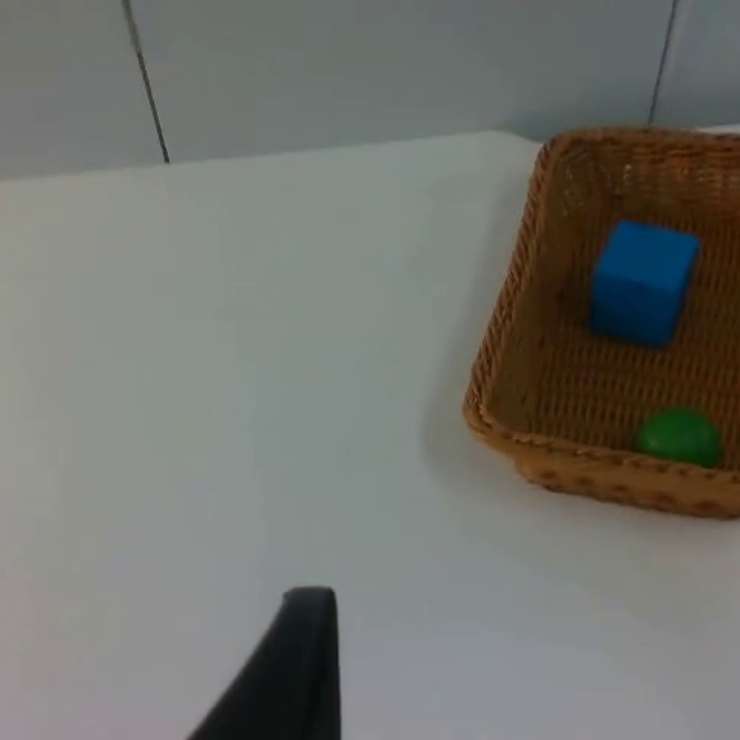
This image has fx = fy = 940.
If detections are sorted by top-left-origin y in descending order, which comes first, the green ball or the blue cube at 643,269?
Answer: the green ball
Compared with panning left, does panning the camera right carry more or less chance of the basket at 561,396 blocking the middle of the view?
Answer: more
